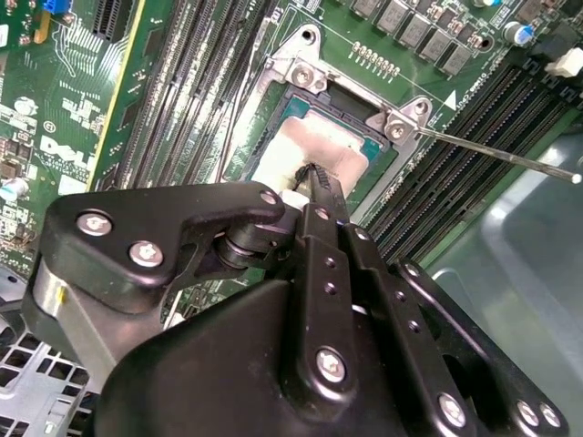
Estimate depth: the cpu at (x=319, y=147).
15.9 centimeters
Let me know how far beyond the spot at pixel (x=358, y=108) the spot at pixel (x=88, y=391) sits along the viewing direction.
8.4 centimeters
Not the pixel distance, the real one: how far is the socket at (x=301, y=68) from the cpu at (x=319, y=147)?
3.3 centimeters
